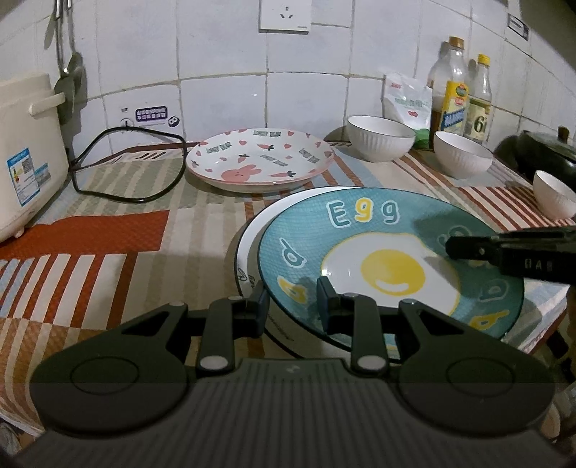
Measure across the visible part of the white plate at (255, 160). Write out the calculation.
Real size ≈ 19.1 cm
Edges: (186, 160), (332, 160)
Size in the image = 332 − 186 = 146 px
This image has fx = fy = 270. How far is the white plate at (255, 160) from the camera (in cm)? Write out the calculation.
Distance from the camera = focal length × real size ÷ size in the image = 270 × 19.1 ÷ 146 = 35.3 cm
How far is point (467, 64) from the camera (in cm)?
43.7
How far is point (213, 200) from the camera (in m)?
0.31
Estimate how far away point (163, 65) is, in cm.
35.7
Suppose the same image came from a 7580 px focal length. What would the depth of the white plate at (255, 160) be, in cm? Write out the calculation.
Distance from the camera = focal length × real size ÷ size in the image = 7580 × 19.1 ÷ 146 = 991.6 cm
